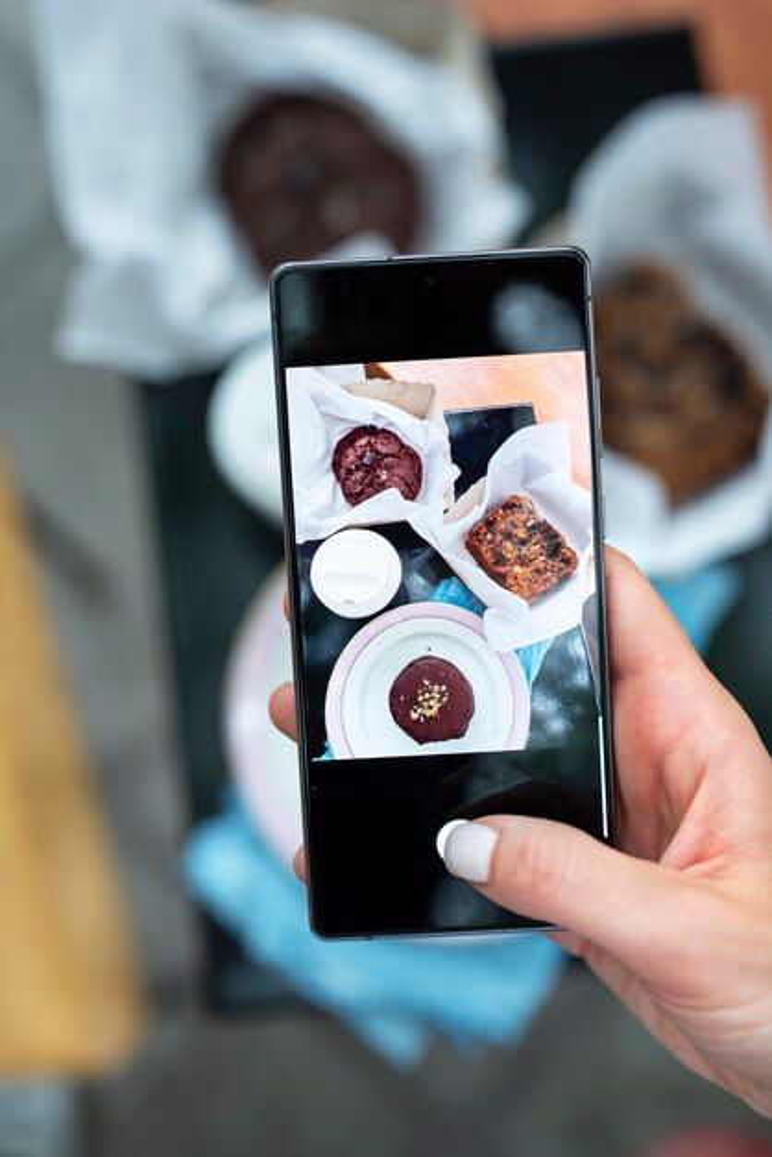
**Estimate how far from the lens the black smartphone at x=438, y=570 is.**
about 479 mm

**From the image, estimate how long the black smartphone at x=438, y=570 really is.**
about 172 mm

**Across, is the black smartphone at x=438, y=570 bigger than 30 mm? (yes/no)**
yes

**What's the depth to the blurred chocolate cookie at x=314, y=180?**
about 735 mm

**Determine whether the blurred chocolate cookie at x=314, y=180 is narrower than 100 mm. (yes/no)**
yes

